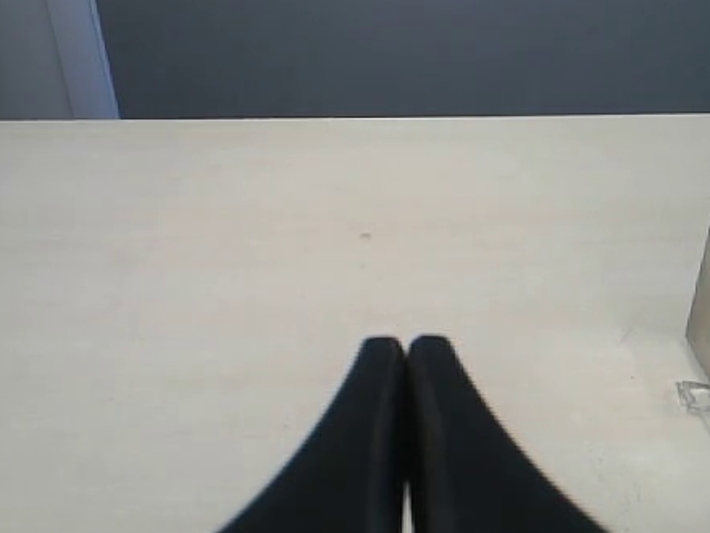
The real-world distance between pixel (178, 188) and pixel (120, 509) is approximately 29.9 cm.
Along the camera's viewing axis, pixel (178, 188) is 61.7 cm out.
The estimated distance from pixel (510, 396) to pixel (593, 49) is 67.0 cm.
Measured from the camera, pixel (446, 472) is 8.4 cm away.
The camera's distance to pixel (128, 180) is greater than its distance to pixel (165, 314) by 14.3 cm.
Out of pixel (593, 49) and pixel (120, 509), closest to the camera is pixel (120, 509).
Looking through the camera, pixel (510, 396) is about 41.5 cm away.
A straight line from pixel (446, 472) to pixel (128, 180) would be 58.4 cm long.
